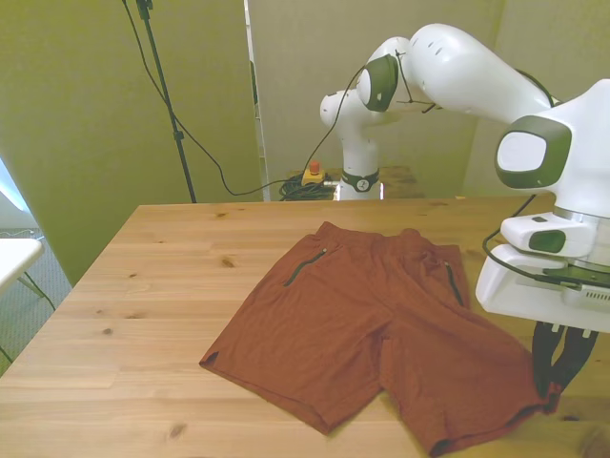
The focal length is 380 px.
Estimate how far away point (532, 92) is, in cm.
55.1
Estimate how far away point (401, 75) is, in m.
0.710
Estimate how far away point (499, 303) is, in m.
0.411
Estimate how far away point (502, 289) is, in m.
0.407
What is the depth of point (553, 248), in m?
0.374
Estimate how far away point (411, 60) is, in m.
0.667
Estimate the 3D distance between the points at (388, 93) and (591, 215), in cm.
45.5
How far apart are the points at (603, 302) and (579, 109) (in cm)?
20.0
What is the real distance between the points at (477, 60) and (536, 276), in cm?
33.7
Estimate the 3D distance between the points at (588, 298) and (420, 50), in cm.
45.4
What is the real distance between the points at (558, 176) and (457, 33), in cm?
32.8
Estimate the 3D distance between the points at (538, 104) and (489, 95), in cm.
6.7
